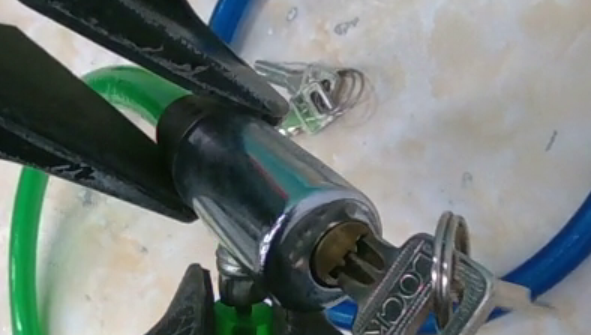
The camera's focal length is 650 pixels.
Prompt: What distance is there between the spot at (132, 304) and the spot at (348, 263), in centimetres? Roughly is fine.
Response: 21 centimetres.

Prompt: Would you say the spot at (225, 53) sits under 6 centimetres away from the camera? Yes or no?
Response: No.

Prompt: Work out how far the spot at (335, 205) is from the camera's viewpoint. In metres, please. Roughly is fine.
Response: 0.10 metres.

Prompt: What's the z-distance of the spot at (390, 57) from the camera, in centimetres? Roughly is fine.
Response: 25 centimetres.

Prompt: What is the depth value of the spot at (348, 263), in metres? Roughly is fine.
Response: 0.10 metres.

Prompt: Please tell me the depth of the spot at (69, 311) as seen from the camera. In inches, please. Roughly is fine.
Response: 12 inches.

